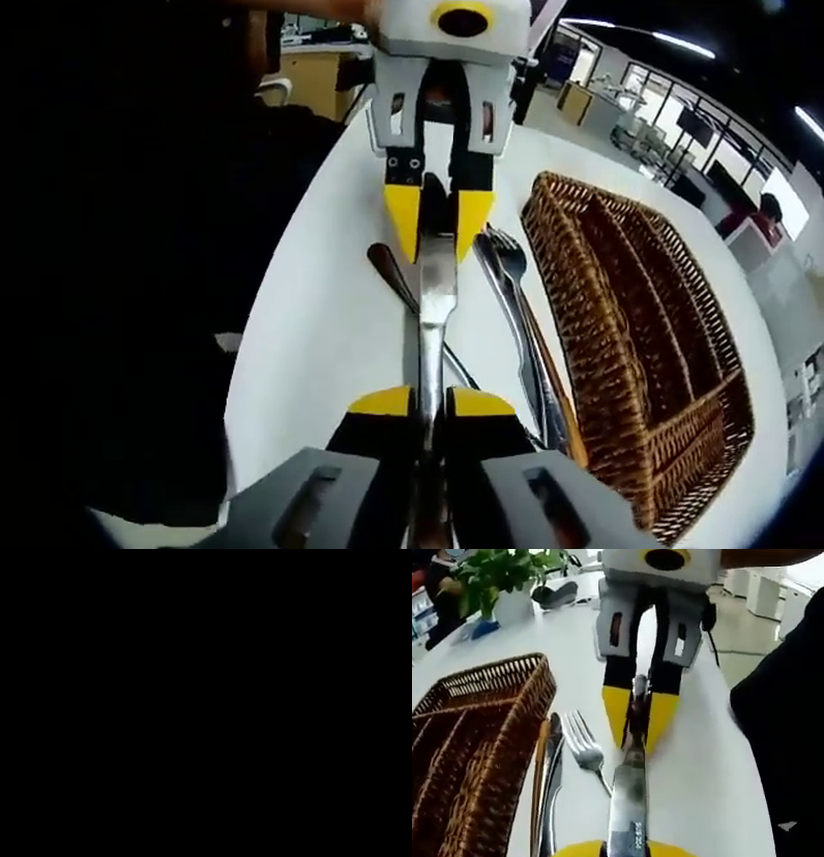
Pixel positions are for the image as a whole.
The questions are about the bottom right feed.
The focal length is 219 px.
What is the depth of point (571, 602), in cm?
59.9
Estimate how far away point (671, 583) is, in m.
0.122
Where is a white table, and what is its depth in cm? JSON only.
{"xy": [718, 809], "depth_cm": 16.3}
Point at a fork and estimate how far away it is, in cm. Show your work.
Location: (584, 747)
Edges: (577, 760), (601, 748)
Apparent size = sqrt((601 - 577)^2 + (760 - 748)^2) = 27 px
Actual size: about 2.7 cm
Depth = focal length * actual size / apparent size = 219 * 2.7 / 27 = 21.9 cm
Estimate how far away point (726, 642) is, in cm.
177.6
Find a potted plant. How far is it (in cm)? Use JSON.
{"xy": [501, 572], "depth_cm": 40.3}
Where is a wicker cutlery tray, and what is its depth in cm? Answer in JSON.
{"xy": [455, 797], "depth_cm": 17.3}
